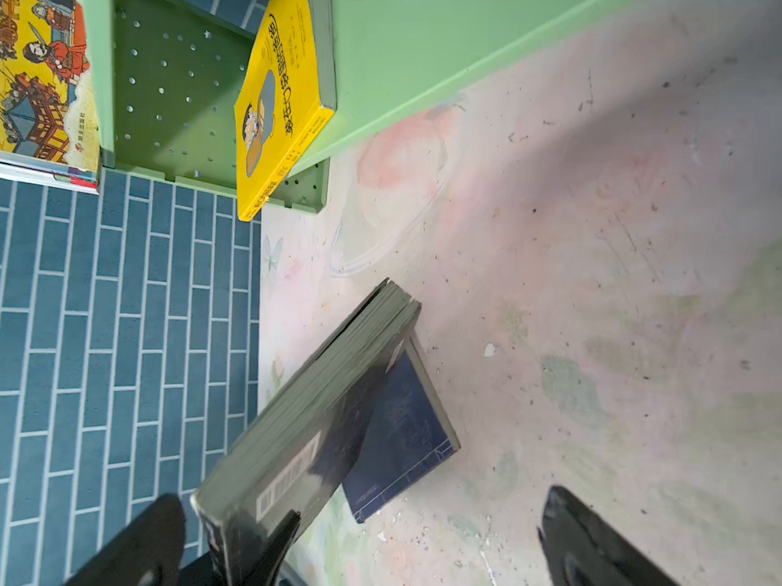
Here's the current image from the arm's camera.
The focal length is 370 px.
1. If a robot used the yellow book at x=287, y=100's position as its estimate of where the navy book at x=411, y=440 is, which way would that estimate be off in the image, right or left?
Left
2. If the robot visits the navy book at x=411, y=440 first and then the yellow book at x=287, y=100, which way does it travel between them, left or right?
Left
